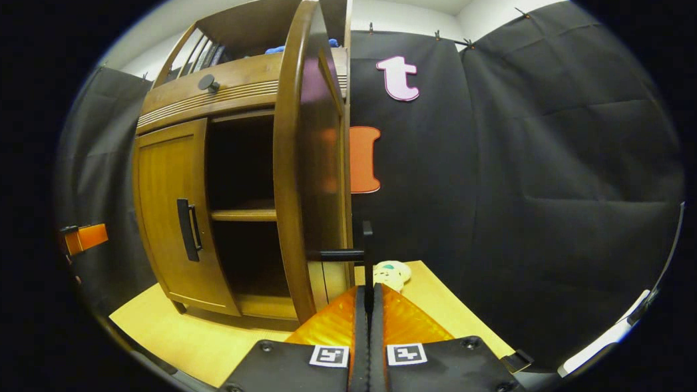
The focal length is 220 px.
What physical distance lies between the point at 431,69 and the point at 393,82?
0.282 meters

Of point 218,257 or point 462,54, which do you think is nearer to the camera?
point 218,257

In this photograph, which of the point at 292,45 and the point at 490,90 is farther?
the point at 490,90

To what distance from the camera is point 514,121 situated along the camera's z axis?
70.6 centimetres

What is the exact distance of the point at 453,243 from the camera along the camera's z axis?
37.32 inches

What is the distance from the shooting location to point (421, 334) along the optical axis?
0.231 feet

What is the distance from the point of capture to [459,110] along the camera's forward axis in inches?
36.78

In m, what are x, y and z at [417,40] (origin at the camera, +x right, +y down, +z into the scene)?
(0.389, -1.070, 0.911)

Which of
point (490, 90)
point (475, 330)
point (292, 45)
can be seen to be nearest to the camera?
point (292, 45)

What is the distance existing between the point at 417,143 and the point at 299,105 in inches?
36.09

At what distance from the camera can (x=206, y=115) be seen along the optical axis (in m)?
0.217

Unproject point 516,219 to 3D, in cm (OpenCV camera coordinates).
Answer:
(70.8, 11.5, 69.9)

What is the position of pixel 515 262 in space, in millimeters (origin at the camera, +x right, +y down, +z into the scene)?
(701, 326, 662)

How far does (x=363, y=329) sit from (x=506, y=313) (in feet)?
3.338

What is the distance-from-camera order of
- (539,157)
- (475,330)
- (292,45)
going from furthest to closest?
1. (539,157)
2. (475,330)
3. (292,45)

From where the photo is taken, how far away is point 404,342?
0.066 metres

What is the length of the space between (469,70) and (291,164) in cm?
141.2

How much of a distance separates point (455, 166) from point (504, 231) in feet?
1.408

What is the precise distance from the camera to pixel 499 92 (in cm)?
76.0

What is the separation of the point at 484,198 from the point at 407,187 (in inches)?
15.89

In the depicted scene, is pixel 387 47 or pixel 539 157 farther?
pixel 387 47

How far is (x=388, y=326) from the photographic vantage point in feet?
0.265

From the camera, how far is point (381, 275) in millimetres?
388
